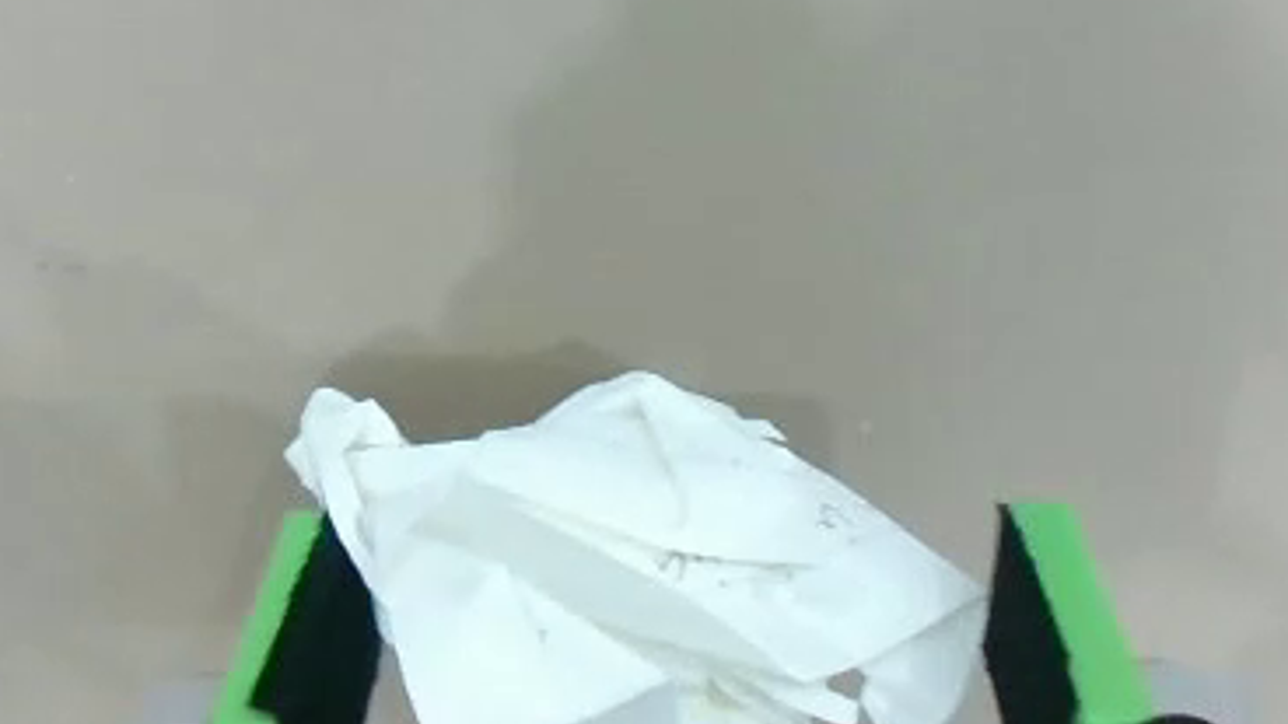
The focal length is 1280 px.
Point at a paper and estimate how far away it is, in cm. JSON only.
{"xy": [621, 585], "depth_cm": 12.1}
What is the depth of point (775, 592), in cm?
12.4
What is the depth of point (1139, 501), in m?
0.174
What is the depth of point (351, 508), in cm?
12.7
